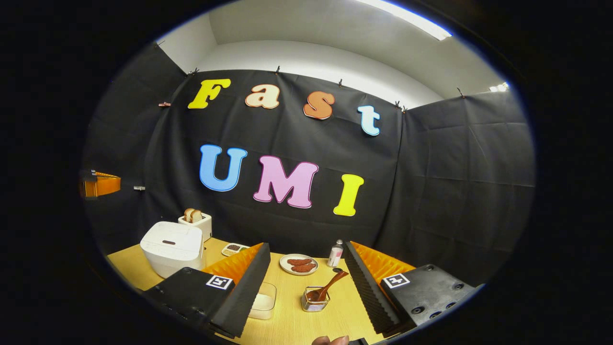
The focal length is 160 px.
Relative to the camera, the bottle at (336, 254) sits at a depth of 26.6in.
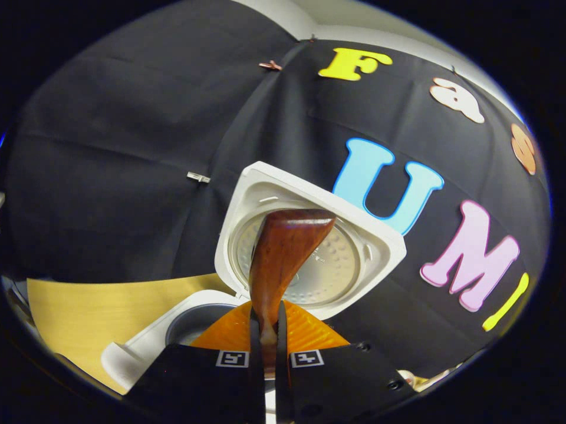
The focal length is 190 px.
Relative to the camera, the pot at (193, 323) sits at a depth of 8.5in.
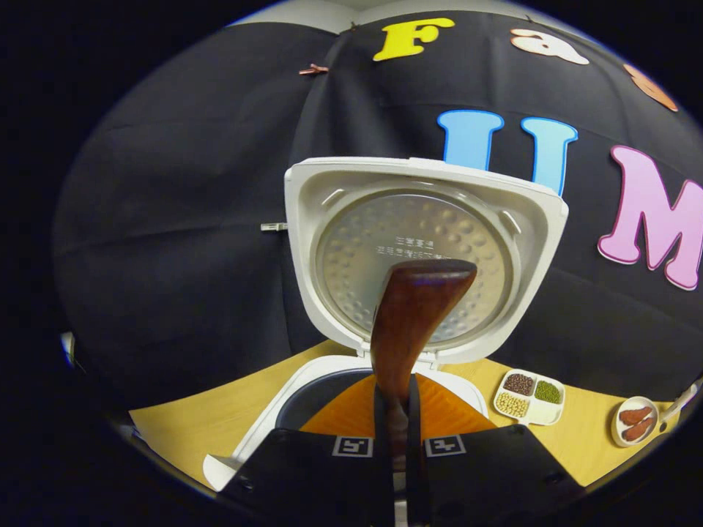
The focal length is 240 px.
Relative to the camera, the lid at (423, 241) sits at a depth of 7.0in.
